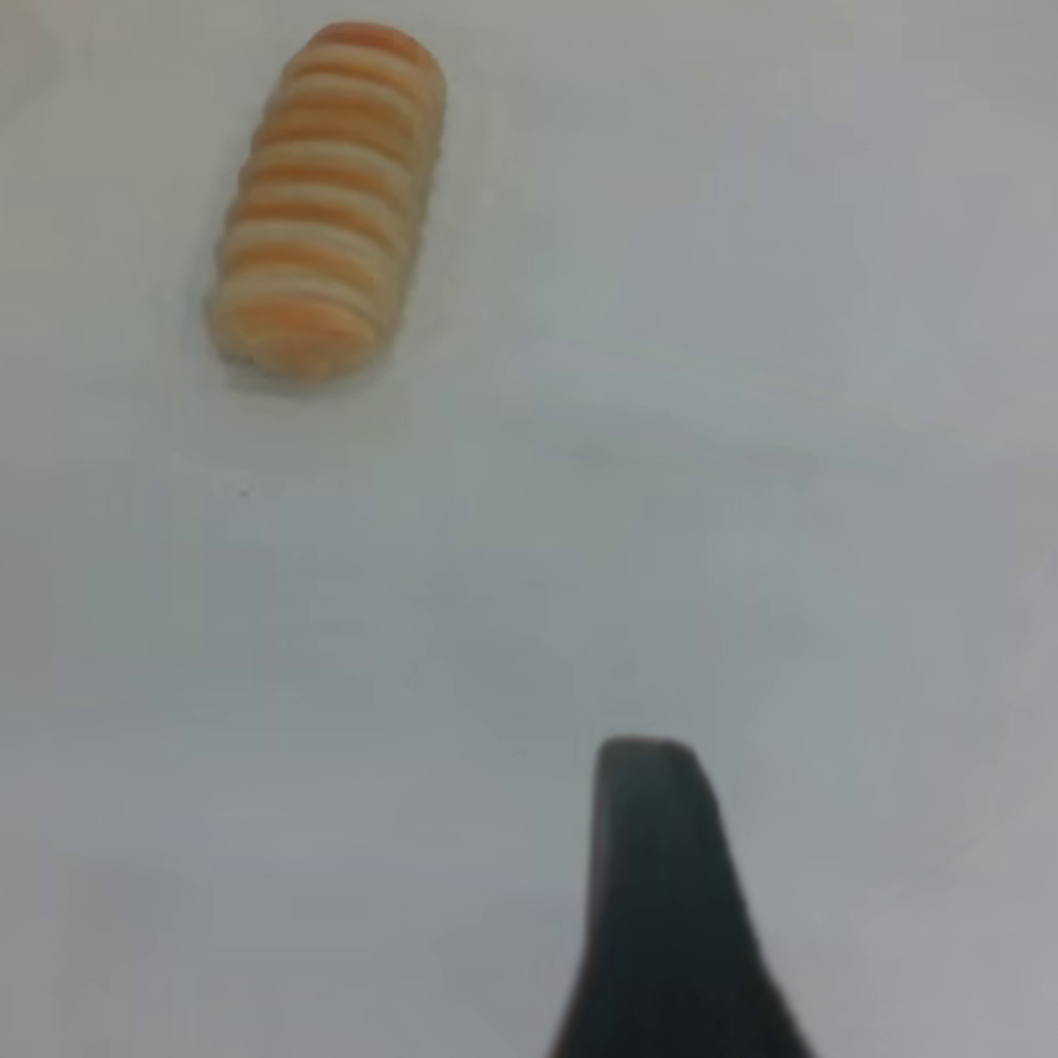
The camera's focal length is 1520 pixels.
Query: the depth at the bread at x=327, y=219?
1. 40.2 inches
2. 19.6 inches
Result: 2
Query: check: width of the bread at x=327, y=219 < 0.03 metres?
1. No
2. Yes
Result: 1
